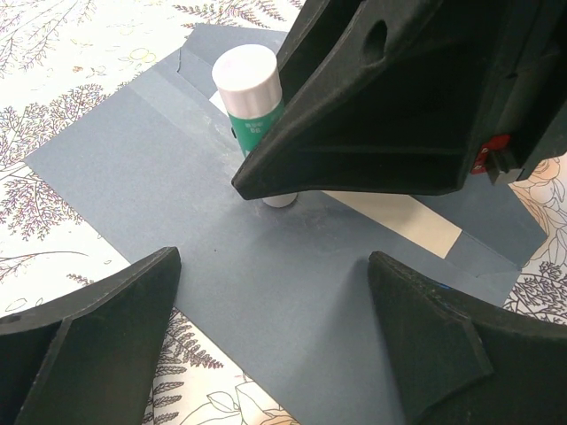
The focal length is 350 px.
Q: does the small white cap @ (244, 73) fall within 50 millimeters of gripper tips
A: nope
